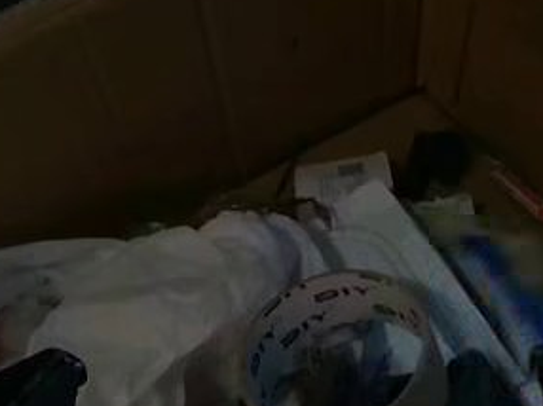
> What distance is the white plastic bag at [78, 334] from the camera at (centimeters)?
The depth is 28.6 cm.
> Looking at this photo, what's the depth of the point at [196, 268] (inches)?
Maybe 11.9 in.
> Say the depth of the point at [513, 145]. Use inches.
It's 16.7 in away.
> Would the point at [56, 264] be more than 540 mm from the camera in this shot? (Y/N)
N
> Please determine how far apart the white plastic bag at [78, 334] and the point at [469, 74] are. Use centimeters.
25.5 cm or so.
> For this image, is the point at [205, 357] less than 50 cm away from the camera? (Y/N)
Y
